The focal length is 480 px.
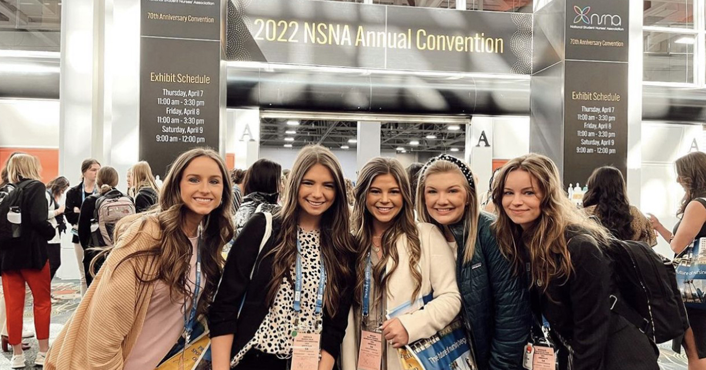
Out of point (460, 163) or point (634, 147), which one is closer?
point (460, 163)

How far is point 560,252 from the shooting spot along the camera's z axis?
1.65 m

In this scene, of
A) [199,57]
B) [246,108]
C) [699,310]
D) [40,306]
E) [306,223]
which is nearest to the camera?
[306,223]

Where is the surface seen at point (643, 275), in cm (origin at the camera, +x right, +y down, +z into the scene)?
(101, 31, 166)

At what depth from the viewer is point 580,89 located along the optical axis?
18.2 feet

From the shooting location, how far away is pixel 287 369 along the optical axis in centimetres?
176

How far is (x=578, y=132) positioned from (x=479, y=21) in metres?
2.19

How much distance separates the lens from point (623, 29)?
5.55 m

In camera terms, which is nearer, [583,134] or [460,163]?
[460,163]

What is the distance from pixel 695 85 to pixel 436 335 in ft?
27.4

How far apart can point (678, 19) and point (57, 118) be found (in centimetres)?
1124

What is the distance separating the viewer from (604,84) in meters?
5.57

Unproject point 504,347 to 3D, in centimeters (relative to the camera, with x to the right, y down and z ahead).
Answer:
(56, 60, 175)

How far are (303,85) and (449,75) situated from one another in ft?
6.56

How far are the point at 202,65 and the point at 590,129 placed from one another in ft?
14.6

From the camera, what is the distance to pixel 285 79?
595cm

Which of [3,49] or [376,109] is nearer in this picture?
[376,109]

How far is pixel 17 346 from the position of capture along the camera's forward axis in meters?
3.60

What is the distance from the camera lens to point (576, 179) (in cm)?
562

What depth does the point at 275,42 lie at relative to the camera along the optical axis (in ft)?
20.5

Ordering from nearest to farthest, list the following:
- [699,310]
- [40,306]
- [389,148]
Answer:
[699,310] < [40,306] < [389,148]

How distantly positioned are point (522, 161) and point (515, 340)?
662mm

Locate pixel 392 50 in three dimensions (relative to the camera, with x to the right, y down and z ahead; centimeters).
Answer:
(55, -185, 657)
